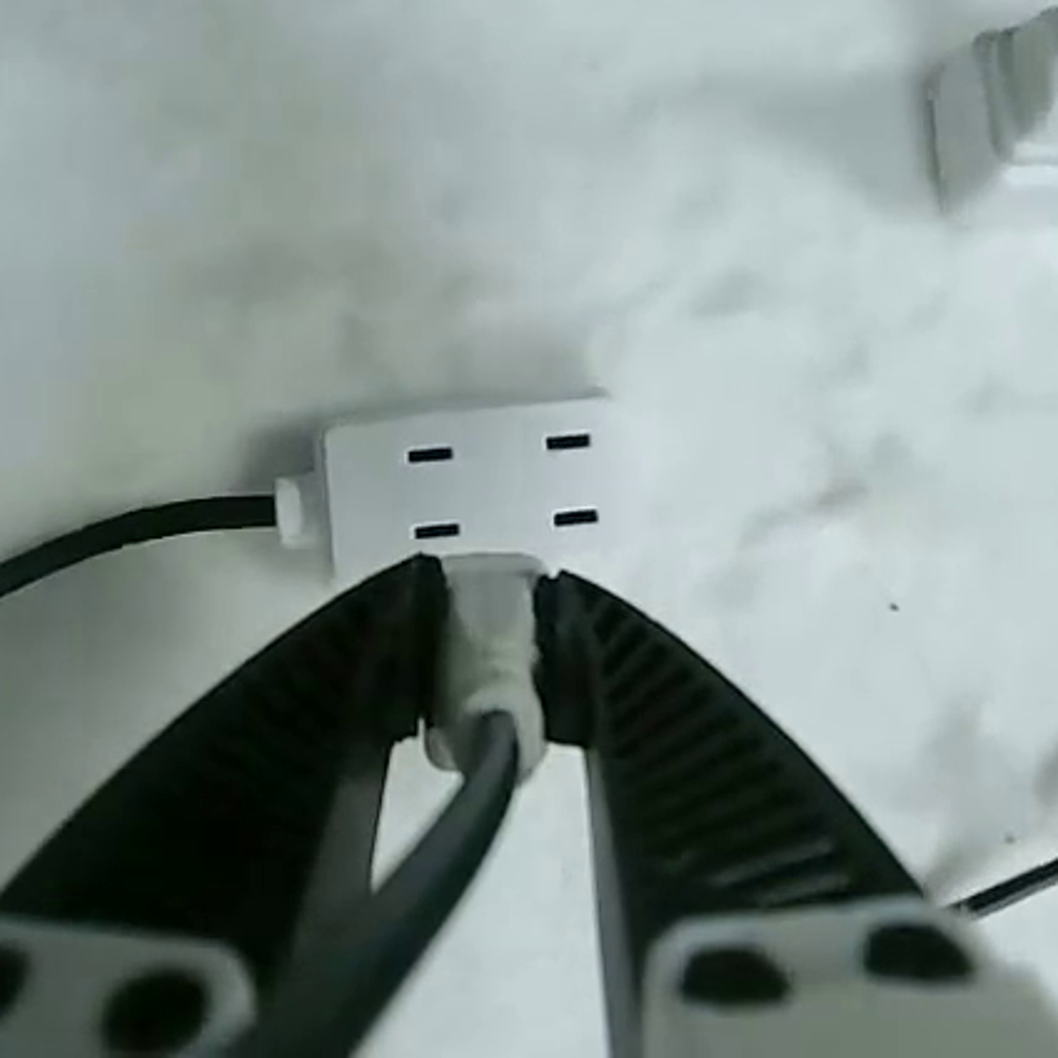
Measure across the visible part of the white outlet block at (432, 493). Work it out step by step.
Real size ~ 5.1 cm
Edge pixels: (324, 503), (628, 477)
Size in pixels = sqrt((628 - 324)**2 + (503 - 477)**2) = 305 px
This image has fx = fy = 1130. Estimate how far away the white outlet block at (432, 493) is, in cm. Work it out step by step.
Depth = focal length * real size / size in pixels = 1130 * 5.1 / 305 = 18.9 cm
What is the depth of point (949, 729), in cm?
19.7
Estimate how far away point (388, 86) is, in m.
0.210
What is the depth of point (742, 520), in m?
0.200
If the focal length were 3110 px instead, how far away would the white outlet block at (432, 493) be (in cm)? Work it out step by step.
Depth = focal length * real size / size in pixels = 3110 * 5.1 / 305 = 52.0 cm
